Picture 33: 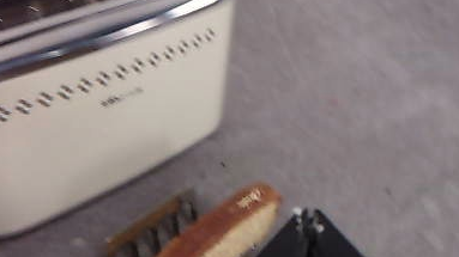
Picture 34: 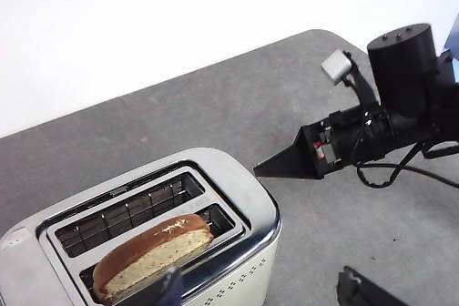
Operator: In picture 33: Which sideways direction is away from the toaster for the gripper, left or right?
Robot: right
